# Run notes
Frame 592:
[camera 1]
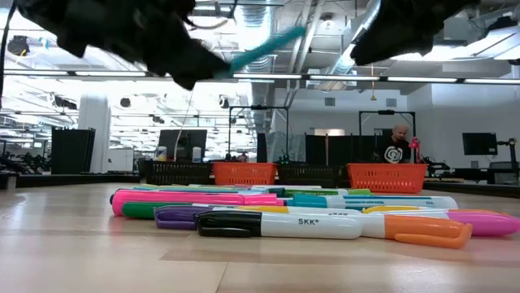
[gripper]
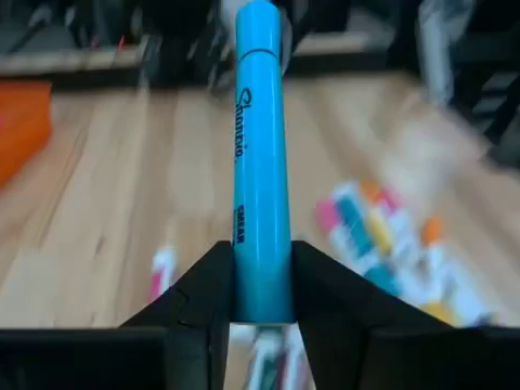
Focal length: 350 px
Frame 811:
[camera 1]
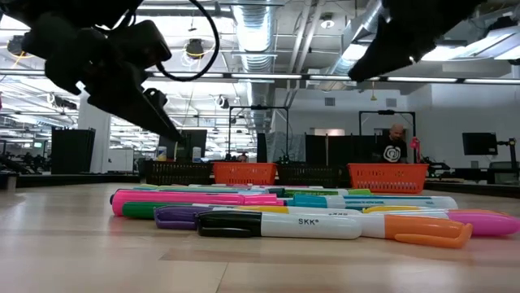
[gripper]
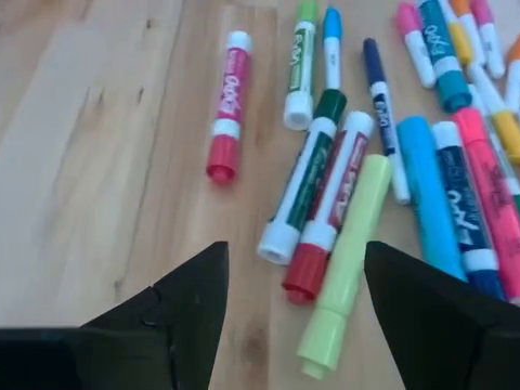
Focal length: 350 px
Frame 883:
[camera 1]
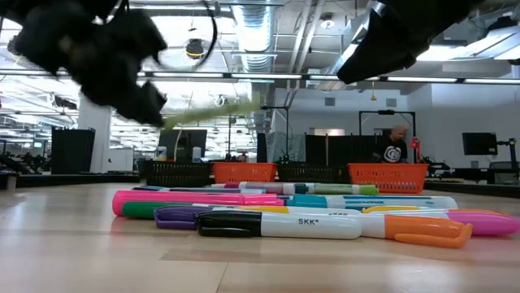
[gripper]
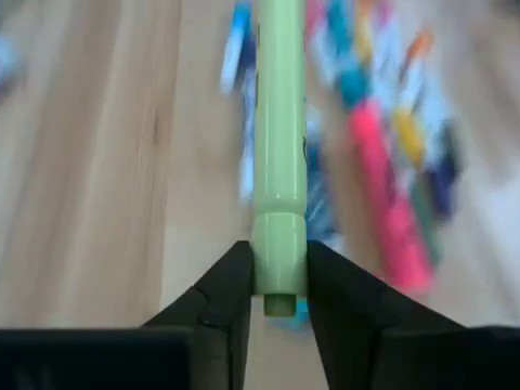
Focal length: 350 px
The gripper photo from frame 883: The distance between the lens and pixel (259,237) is 100 millimeters.
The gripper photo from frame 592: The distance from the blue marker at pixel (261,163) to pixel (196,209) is 239 millimeters.
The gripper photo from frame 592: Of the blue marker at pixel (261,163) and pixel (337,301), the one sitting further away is the blue marker at pixel (261,163).
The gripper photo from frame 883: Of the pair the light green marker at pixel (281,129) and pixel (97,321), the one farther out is pixel (97,321).
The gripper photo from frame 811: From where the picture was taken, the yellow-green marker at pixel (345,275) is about 168 millimeters away.
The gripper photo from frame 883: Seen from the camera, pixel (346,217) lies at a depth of 203 millimeters.
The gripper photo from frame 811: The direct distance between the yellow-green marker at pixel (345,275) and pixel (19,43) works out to 292 millimeters.
